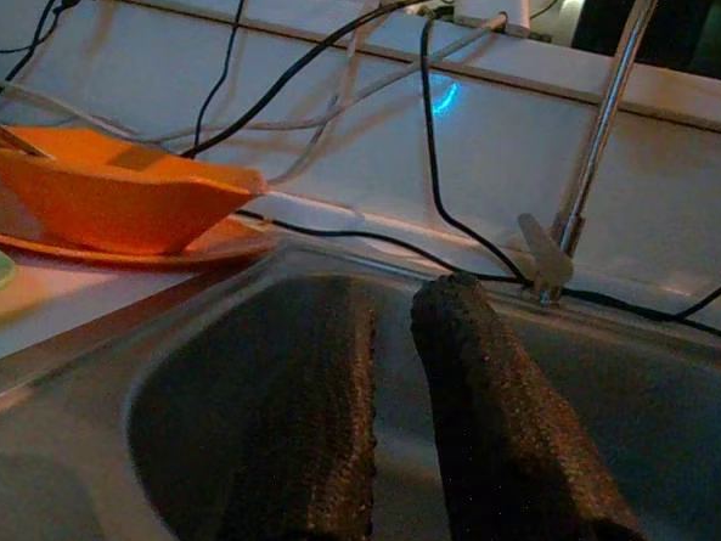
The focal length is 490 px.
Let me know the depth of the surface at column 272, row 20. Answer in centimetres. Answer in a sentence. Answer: Looking through the camera, the surface at column 272, row 20 is about 46.8 cm away.
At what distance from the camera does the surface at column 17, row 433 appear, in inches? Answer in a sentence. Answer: The range from the camera to the surface at column 17, row 433 is 5.4 in.
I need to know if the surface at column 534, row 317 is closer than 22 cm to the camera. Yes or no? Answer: No.
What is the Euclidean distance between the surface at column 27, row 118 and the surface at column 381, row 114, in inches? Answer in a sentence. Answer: A string stretched from the surface at column 27, row 118 to the surface at column 381, row 114 would measure 15.4 in.
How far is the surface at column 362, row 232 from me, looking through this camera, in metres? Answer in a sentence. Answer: From the viewpoint of this photo, the surface at column 362, row 232 is 0.512 m away.
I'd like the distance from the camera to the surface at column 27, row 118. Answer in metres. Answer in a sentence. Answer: From the lens, the surface at column 27, row 118 is about 0.539 m away.
